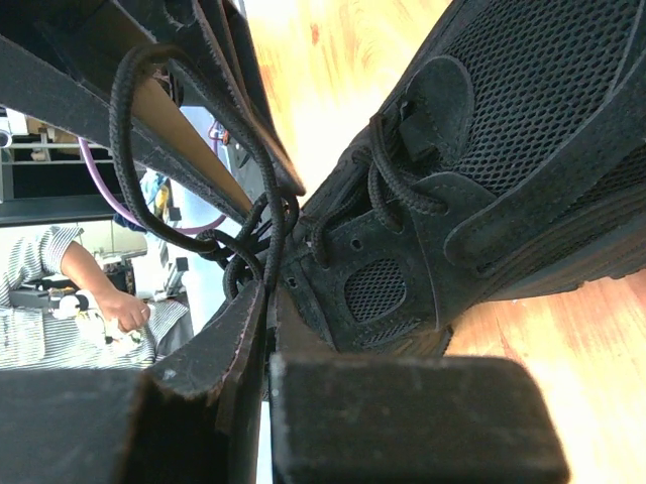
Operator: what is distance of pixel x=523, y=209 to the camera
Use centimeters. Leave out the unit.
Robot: 11
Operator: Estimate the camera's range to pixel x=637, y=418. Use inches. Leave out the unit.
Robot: 6
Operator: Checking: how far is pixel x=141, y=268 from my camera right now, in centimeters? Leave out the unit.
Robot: 112
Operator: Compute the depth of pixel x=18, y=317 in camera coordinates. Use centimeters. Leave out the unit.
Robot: 94
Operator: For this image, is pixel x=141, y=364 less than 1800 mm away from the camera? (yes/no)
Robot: yes
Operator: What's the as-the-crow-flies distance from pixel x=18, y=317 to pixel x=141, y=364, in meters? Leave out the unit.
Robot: 0.31
